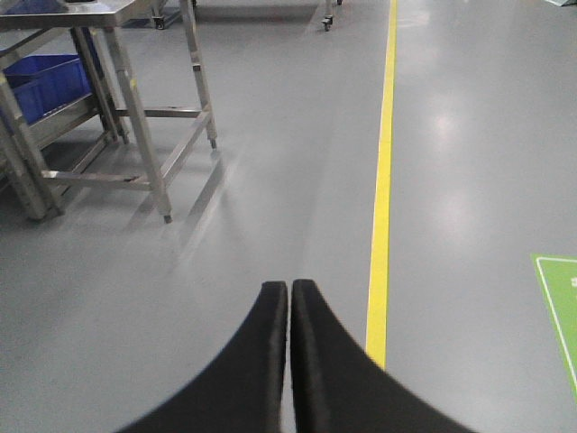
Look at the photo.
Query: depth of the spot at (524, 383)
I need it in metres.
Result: 1.129
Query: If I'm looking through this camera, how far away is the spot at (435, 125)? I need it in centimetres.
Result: 219.8
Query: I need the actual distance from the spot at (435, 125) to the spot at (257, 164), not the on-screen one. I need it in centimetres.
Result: 90.4
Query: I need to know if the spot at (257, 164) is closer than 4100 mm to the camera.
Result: Yes.
